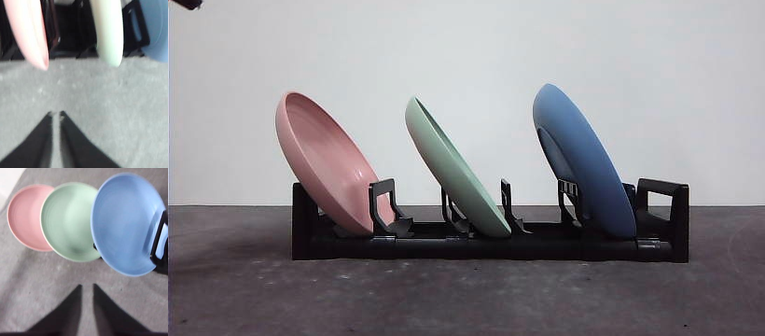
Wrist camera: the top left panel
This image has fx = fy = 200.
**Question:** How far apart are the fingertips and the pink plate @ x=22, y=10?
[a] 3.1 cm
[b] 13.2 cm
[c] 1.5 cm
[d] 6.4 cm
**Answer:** b

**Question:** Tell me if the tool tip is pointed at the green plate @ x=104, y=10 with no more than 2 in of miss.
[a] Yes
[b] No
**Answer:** b

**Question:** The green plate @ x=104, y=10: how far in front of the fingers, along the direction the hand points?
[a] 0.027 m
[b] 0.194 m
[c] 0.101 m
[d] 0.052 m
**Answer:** b

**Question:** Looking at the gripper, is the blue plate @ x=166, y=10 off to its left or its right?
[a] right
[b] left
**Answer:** a

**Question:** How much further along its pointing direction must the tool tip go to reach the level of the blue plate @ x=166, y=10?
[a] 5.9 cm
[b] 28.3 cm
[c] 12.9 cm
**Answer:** b

